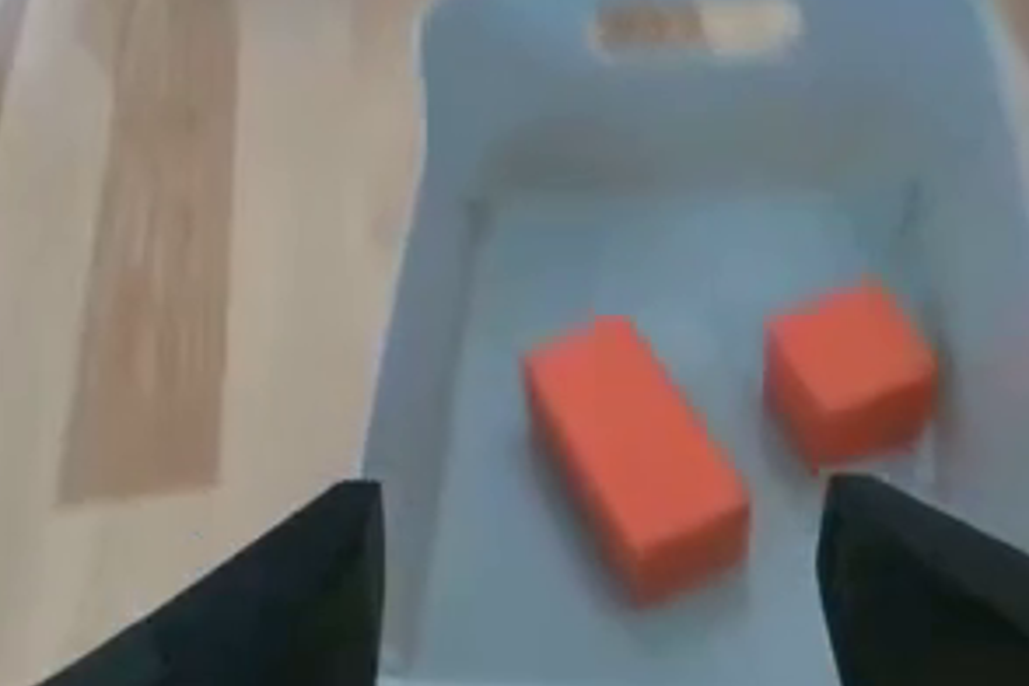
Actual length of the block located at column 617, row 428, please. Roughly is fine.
Roughly 67 millimeters at its longest.
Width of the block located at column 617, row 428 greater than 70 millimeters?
Nope.
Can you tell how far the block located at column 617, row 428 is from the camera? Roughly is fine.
The block located at column 617, row 428 sits about 261 millimeters away.
